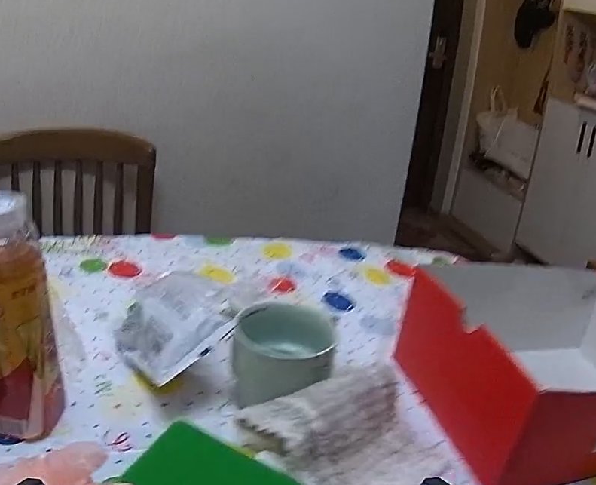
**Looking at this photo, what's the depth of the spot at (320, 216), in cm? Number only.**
160.1

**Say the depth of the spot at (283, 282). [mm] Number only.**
701

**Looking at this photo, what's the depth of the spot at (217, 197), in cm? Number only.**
148.5

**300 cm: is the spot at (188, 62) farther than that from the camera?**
no

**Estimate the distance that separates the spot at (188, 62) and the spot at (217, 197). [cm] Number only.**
36.5

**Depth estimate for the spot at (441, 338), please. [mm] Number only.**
490

